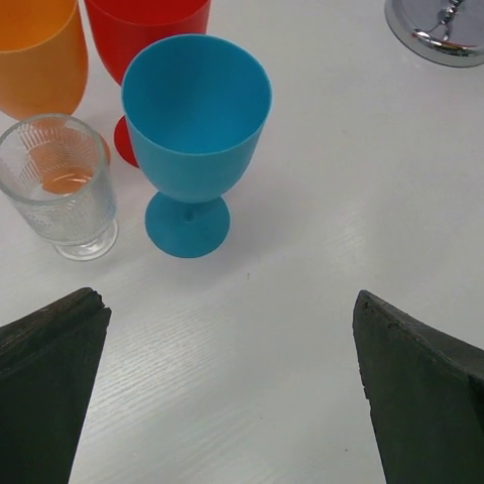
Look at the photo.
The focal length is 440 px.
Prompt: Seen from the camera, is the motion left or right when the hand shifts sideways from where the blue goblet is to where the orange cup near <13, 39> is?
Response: left

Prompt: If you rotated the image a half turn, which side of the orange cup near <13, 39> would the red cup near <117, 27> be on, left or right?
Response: left

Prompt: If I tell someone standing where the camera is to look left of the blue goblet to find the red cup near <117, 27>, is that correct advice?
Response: yes

